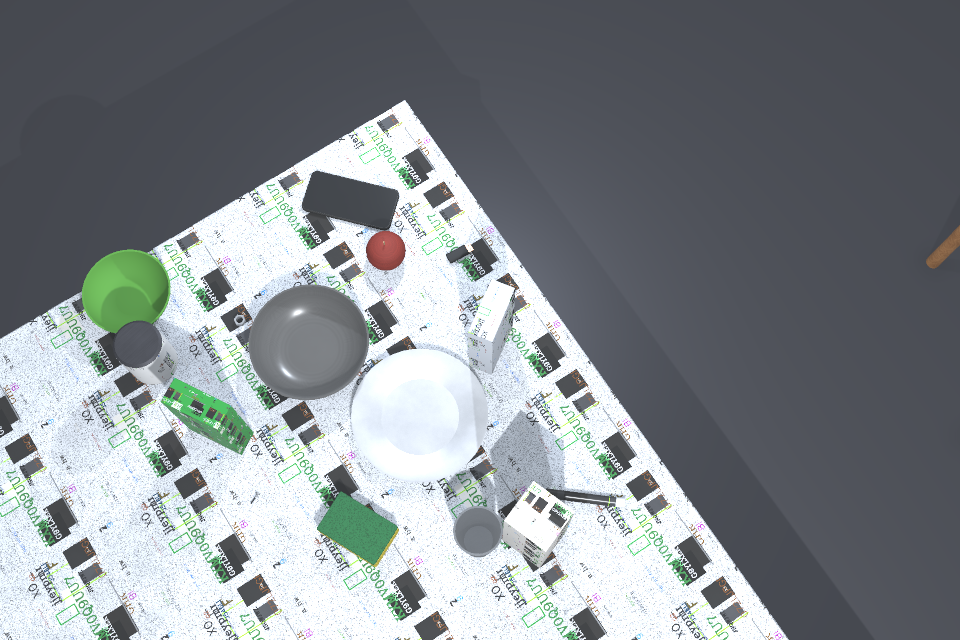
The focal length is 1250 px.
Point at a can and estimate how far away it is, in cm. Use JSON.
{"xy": [145, 352], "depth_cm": 186.2}
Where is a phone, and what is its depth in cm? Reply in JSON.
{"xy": [350, 200], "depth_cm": 204.3}
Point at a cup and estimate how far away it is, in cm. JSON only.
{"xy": [478, 531], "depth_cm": 188.7}
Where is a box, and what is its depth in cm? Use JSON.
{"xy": [207, 416], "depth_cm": 175.6}
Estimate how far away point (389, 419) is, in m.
1.94
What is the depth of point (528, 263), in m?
2.66
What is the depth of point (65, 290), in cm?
265.0
